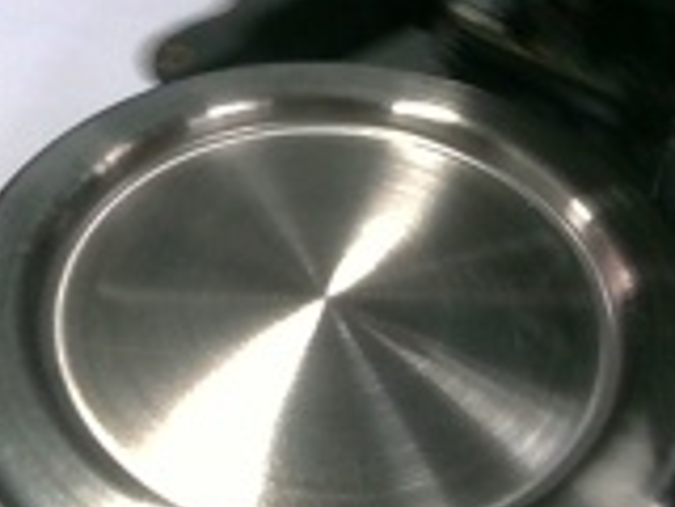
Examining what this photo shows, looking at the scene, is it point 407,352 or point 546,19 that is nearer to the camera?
point 407,352

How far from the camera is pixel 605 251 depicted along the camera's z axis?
0.306 feet

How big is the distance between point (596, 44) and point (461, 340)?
57mm

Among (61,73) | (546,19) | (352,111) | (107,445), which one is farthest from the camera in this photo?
(61,73)

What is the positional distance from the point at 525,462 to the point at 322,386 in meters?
0.018

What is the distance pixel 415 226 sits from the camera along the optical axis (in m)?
0.095

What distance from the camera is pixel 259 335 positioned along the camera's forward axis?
85 mm

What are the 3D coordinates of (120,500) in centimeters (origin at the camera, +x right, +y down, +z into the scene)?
(-1.8, 2.0, 7.4)

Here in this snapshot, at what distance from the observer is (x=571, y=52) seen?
0.411 feet

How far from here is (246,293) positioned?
0.088 m

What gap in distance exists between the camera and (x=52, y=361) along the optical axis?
3.22 inches

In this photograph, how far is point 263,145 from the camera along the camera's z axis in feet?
0.327

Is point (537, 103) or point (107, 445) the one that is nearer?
point (107, 445)

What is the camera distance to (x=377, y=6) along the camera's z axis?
144 millimetres

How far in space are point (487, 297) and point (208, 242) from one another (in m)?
0.028

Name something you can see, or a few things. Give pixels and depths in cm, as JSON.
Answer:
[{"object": "steel lid", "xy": [322, 386], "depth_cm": 8.2}]

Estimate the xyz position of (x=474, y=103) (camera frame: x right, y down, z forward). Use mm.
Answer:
(15, -17, 104)

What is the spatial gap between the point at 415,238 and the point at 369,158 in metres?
0.011
